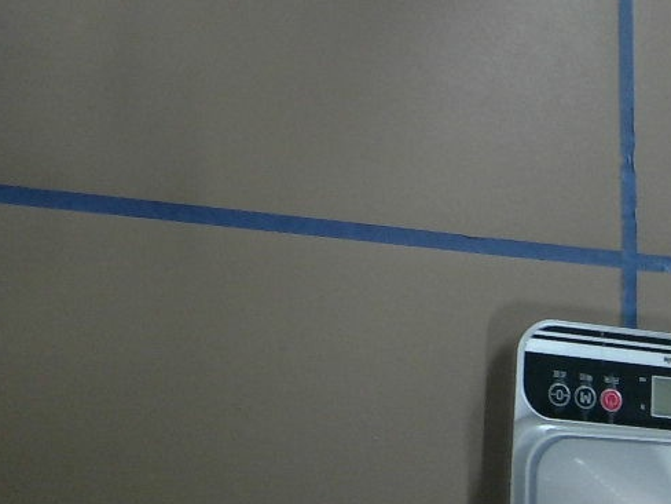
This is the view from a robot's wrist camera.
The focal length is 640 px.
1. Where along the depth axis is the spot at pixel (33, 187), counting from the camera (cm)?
34.5 cm
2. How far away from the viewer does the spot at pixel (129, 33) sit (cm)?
36.0 cm
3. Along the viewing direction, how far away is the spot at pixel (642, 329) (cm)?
37.7 cm
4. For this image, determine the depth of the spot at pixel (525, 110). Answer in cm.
38.3 cm
